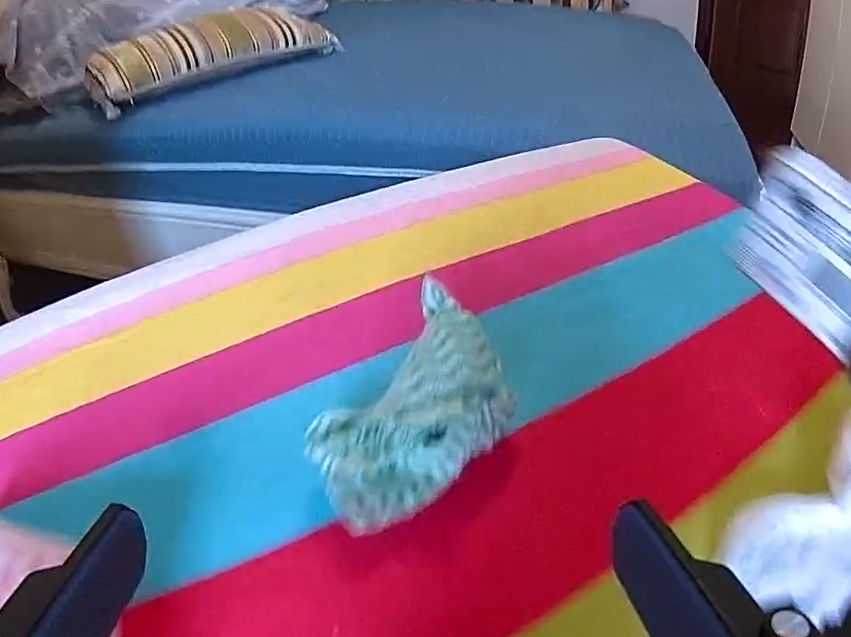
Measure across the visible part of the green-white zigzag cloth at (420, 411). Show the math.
Actual size ≈ 8.2 cm
Endpoints: (338, 519), (485, 329)
Apparent size = √((485 − 338)² + (519 − 329)²) = 240 px
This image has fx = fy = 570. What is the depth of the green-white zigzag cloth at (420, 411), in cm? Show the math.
Distance = focal length × actual size / apparent size = 570 × 8.2 / 240 = 19.5 cm
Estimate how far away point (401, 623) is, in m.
0.161
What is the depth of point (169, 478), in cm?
20.5
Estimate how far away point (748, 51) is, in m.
2.740
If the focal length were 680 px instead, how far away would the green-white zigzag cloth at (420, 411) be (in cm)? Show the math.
Distance = focal length × actual size / apparent size = 680 × 8.2 / 240 = 23.2 cm
